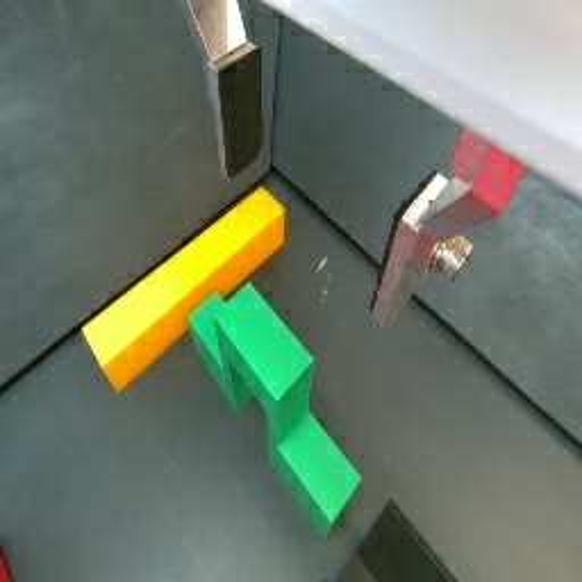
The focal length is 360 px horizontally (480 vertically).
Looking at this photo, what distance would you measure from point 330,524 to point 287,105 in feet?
1.128

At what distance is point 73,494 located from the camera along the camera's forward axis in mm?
270

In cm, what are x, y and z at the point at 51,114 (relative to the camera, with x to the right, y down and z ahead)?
(-20.7, -12.0, 31.4)

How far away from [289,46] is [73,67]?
0.726ft

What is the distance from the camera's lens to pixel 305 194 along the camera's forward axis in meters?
0.418

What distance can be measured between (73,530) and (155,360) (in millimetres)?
114

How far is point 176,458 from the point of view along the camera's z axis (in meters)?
0.284

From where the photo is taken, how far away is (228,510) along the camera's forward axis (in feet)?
0.877

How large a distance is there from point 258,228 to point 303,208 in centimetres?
8.6

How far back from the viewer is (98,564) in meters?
0.249

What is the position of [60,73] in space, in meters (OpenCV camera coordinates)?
(-0.200, -0.147, 0.315)

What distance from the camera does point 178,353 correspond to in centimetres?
32.7

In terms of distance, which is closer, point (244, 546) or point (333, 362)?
point (244, 546)

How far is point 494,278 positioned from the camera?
30.0 cm

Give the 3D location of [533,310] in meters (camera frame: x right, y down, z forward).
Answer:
(0.198, 0.010, 0.281)

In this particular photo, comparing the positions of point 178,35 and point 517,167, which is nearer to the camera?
point 517,167

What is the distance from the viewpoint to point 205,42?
138 millimetres

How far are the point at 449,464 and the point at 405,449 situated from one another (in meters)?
0.034

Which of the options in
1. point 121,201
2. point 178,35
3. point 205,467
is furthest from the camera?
point 178,35

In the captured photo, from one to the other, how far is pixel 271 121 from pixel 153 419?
0.290 m

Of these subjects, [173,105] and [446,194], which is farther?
[173,105]

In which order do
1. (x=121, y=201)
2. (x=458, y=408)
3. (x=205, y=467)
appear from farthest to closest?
(x=121, y=201), (x=458, y=408), (x=205, y=467)

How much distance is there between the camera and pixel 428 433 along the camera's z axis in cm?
29.6
